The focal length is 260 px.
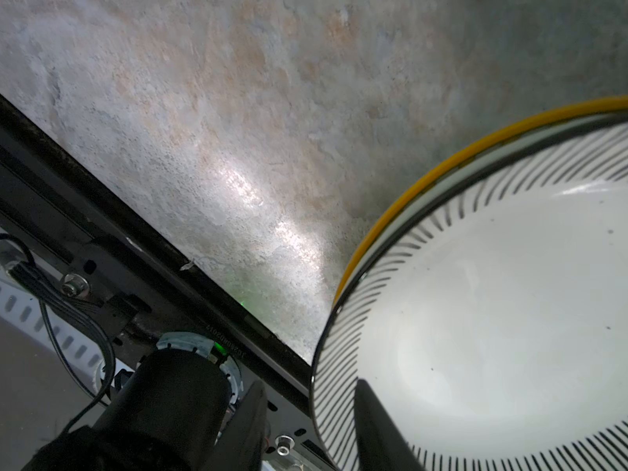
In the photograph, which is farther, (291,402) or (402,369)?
(291,402)

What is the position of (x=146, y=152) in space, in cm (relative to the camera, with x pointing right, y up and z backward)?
(-8.9, 4.1, -13.9)

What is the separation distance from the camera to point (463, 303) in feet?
0.44

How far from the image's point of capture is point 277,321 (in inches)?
6.88

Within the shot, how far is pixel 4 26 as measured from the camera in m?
0.12

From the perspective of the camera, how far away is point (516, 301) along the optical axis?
0.13 meters

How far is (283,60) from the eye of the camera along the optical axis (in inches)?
4.77

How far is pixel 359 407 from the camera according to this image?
0.271ft

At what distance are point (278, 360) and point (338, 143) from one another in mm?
142

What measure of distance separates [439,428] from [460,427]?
0.01m

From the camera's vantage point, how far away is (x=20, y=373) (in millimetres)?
208

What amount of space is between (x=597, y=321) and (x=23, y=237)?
1.072 ft

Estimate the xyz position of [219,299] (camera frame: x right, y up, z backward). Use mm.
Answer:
(-64, -41, -177)

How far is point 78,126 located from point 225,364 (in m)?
0.15

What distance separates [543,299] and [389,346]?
78 mm

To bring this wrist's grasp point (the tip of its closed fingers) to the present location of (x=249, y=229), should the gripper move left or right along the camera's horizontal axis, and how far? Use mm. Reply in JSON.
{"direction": "left", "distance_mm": 35}

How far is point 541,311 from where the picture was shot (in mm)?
135

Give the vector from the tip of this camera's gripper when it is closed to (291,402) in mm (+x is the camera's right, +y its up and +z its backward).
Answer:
(-13, -61, -97)

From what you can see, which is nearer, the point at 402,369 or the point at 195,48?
the point at 195,48

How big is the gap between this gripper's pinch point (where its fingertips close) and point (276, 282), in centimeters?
7.8

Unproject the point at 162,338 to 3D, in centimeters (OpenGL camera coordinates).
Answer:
(-10.1, -6.4, -17.2)

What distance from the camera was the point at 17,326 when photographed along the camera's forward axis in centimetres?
18.9

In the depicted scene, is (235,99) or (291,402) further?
(291,402)

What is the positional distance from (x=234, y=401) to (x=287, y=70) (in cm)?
18.5

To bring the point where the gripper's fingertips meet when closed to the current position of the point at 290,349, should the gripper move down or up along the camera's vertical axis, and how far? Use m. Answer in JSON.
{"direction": "down", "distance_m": 0.023}
